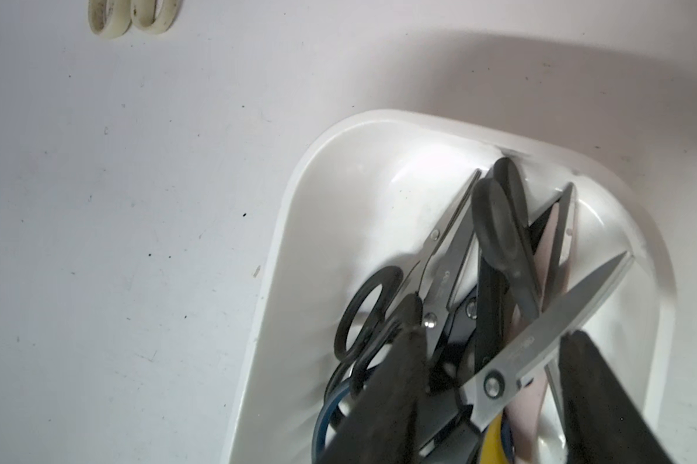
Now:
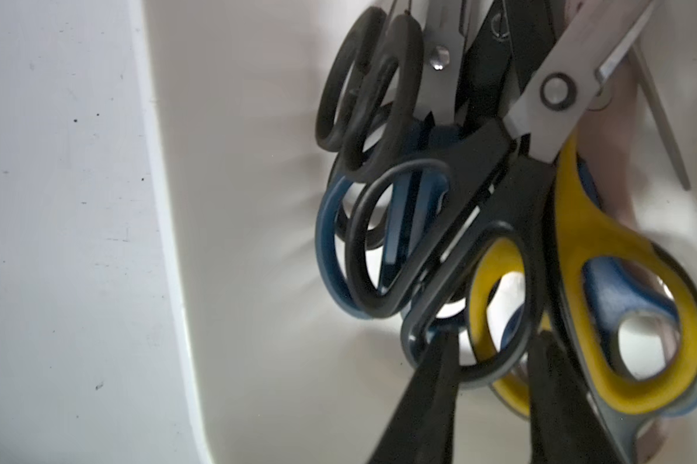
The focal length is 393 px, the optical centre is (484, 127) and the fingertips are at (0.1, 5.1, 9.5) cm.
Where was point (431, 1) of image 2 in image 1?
[433, 283]
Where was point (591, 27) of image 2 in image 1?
[518, 355]
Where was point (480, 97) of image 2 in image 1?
[450, 348]
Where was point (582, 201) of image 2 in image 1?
[497, 459]
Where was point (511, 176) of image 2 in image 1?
[456, 433]
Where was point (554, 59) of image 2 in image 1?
[495, 364]
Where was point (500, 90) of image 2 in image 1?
[463, 350]
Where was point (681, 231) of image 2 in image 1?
out of view
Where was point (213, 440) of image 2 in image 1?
out of view
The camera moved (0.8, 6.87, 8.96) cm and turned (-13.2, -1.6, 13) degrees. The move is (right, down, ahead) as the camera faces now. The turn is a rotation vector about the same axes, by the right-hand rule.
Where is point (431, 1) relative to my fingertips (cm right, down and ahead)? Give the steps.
Same point in image 1: (433, 283)
Lens distortion: small, but non-square pixels can throw off triangulation
Depth ≈ 11.1 cm
Right of the camera ≈ -1.5 cm
Down from the camera ≈ -3.3 cm
From the fingertips = (right, down, depth) - fingertips = (-1.5, -3.3, 11.1) - (0.1, 5.1, 9.5) = (-1.6, -8.4, 1.6) cm
Between the fingers? no
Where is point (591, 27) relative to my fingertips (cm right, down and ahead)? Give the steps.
Same point in image 1: (518, 355)
Lens distortion: small, but non-square pixels can throw off triangulation
Depth ≈ 9.2 cm
Right of the camera = (x - centre x) · depth / focal length = (591 - 484) · 9.2 / 393 = 2.5 cm
Down from the camera = (y - centre y) · depth / focal length = (27 - 127) · 9.2 / 393 = -2.3 cm
From the fingertips = (right, down, depth) - fingertips = (2.5, -2.3, 9.2) - (0.1, 5.1, 9.5) = (2.4, -7.4, -0.3) cm
Between the fingers? no
